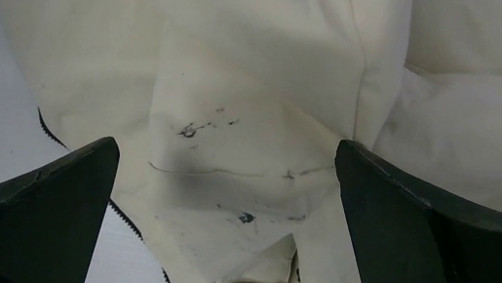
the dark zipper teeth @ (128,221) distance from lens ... 31.8 centimeters
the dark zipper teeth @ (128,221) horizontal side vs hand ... Left
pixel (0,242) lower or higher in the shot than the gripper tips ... Lower
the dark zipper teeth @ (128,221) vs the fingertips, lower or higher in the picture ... Lower
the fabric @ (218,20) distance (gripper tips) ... 5.4 centimeters
